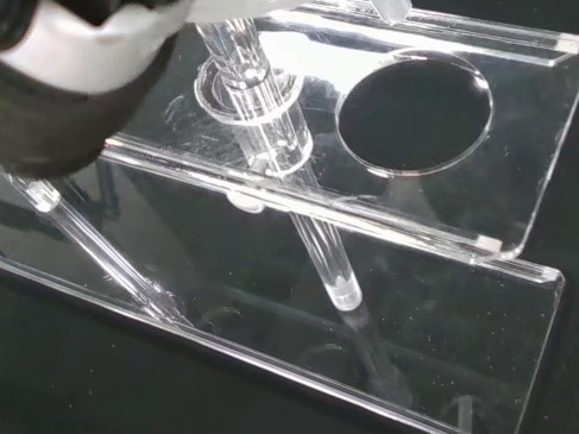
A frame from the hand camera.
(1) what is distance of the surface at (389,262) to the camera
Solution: ~389 millimeters.
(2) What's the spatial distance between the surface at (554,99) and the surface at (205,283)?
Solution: ~254 millimeters.
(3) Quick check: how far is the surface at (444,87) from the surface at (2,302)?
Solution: ~328 millimeters.
